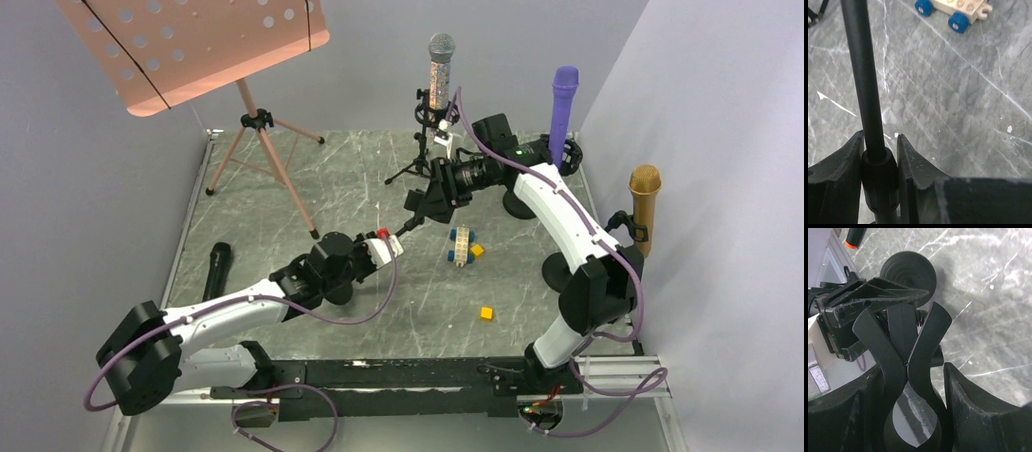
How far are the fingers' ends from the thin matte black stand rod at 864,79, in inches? roughly 2.5 inches
